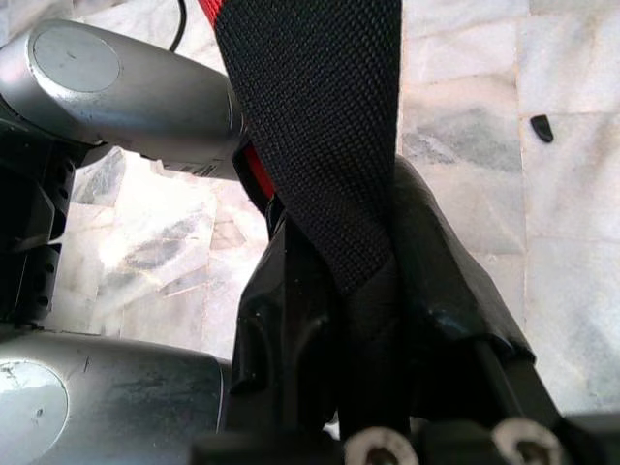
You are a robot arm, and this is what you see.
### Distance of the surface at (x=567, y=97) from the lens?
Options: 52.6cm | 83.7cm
83.7cm

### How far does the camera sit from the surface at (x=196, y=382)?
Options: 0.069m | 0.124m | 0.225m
0.225m

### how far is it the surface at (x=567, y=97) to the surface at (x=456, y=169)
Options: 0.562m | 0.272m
0.272m

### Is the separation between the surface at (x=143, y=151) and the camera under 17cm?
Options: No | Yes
No

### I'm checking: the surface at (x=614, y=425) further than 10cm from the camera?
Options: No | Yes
No

